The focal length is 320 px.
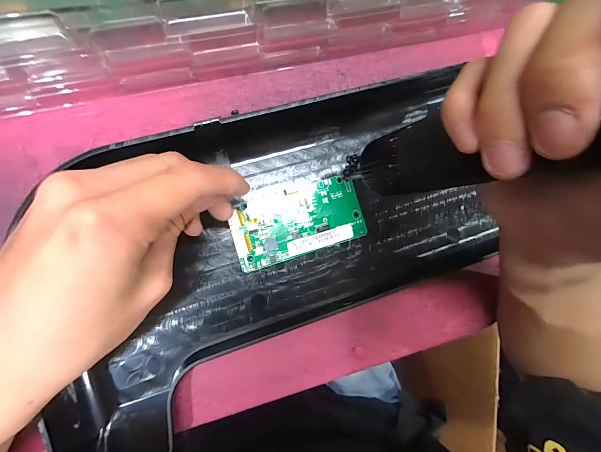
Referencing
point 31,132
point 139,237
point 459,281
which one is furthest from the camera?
point 459,281

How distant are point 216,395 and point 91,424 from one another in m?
0.07

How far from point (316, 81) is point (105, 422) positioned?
27.5 centimetres

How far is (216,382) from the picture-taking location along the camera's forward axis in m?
0.22

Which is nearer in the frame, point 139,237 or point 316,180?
point 139,237

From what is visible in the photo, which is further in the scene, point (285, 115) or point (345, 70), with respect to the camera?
point (345, 70)

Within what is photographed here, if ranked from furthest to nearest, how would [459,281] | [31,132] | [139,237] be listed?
[459,281], [31,132], [139,237]

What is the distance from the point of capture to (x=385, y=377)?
1.431 feet

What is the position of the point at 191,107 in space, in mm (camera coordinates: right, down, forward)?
(-79, -86, 227)

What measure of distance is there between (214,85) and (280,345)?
19.8cm

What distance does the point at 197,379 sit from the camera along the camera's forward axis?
0.716 ft

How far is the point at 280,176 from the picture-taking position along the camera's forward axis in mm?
232

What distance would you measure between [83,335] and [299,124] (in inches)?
7.05

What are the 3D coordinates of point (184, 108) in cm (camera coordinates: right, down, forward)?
(-8.3, -8.5, 22.6)

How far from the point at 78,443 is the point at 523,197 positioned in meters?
0.26

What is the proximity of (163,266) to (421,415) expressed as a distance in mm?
436

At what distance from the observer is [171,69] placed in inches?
8.79

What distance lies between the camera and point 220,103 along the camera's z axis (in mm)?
231

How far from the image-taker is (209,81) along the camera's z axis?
0.23 metres

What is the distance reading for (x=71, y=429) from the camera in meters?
0.18

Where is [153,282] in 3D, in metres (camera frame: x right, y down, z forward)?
(-0.067, 0.026, 0.144)

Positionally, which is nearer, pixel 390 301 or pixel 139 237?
pixel 139 237

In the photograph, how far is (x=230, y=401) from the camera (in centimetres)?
22.4
